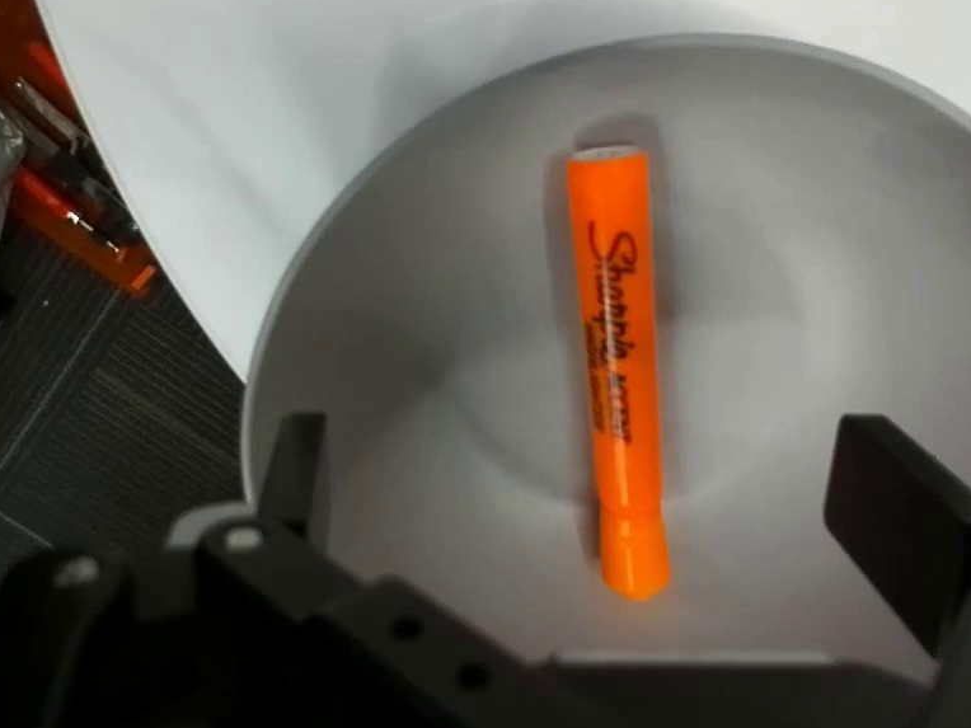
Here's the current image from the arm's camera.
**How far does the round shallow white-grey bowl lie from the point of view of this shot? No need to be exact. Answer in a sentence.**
The depth is 0.23 meters.

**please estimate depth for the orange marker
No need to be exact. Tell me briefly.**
Close to 0.21 meters.

